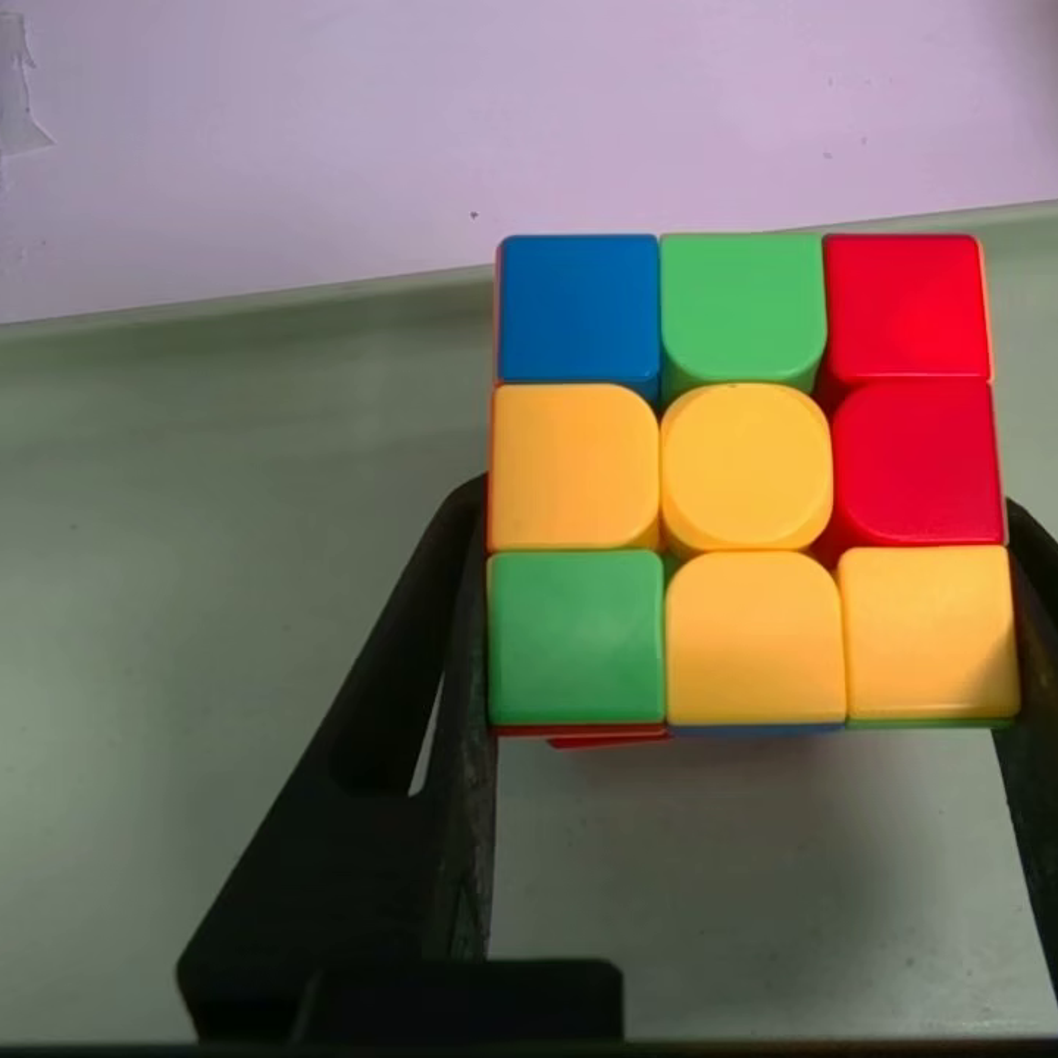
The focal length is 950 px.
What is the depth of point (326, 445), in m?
0.16
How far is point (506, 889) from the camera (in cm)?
14.5
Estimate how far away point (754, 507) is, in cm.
10.3
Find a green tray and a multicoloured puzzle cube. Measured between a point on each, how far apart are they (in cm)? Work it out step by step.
Green tray: pixel (13, 617), depth ≈ 15.6 cm
Multicoloured puzzle cube: pixel (745, 472), depth ≈ 10.4 cm
Offset across the image ≈ 11.9 cm
Depth offset = 15.6 - 10.4 = 5.2 cm
Total distance = √(offset across the image² + depth offset²) = √(11.9² + 5.2²) = 13.0 cm
